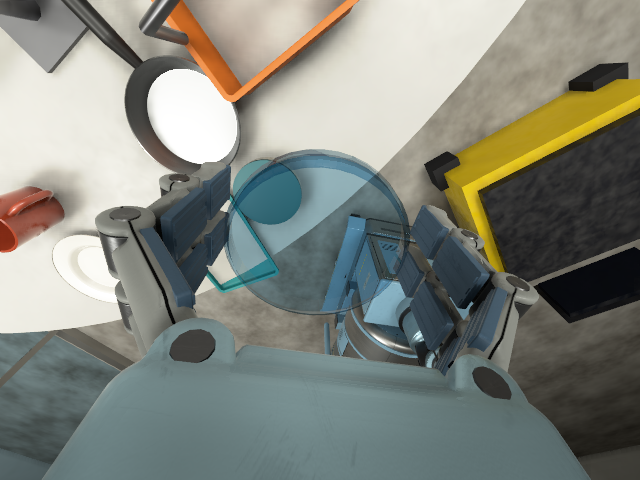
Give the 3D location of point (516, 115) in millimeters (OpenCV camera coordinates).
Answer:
(911, -577, 1201)

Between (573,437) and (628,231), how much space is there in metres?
3.380

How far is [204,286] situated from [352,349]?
2.697 feet

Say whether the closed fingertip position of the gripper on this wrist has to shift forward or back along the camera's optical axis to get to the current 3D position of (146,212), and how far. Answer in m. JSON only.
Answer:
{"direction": "back", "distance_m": 0.067}

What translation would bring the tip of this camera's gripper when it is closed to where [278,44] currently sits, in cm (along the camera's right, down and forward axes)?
(-5.7, -25.6, 19.9)

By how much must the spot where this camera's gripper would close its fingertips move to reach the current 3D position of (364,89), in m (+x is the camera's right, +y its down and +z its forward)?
(0.064, -0.212, 0.227)

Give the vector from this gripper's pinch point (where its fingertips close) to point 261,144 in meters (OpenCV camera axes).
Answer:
(-0.095, -0.147, 0.267)

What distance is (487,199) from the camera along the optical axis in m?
1.056

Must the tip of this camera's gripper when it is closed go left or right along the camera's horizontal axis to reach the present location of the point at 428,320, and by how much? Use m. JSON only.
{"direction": "right", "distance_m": 0.051}

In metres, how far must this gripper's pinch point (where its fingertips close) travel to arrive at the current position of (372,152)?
0.318

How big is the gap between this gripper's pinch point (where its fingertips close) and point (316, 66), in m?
0.317

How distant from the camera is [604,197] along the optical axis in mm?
1054

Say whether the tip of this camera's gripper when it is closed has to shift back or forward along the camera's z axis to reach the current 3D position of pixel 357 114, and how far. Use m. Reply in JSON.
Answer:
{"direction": "forward", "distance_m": 0.245}

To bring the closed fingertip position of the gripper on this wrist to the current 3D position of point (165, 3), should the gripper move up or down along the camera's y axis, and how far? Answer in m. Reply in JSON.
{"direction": "up", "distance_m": 0.177}

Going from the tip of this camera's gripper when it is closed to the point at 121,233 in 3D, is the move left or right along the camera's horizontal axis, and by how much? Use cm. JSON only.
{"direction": "left", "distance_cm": 5.8}

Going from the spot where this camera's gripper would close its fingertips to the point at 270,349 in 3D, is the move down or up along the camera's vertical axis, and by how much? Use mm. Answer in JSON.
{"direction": "down", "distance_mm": 30}

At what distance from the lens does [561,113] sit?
41.74 inches

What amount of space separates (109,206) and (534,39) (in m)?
1.574

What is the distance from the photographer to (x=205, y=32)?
1.118 feet

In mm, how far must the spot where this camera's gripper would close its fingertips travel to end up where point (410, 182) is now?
1343
